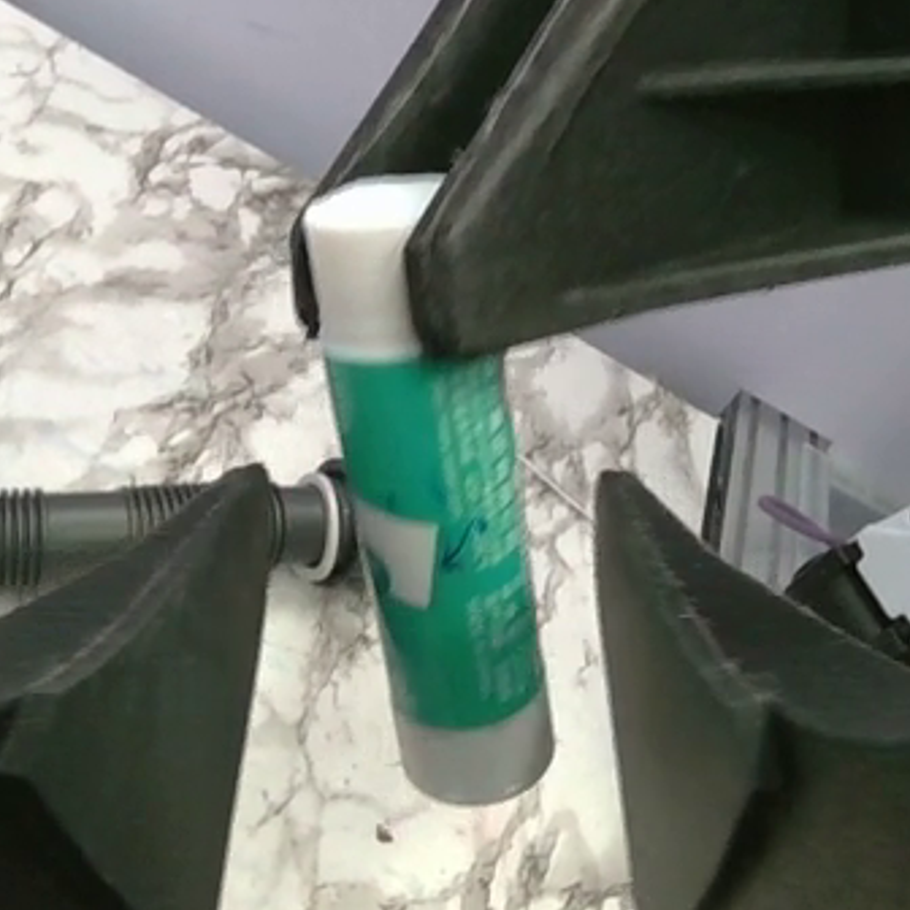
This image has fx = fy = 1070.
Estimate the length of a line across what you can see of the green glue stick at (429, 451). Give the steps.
Physical size ≈ 7.2 cm
Edges: (379, 180), (495, 800)
Apparent size = √((495 − 379)² + (800 − 180)²) = 631 px
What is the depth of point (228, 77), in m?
0.86
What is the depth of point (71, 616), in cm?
9.1
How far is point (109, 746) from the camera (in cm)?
8.2
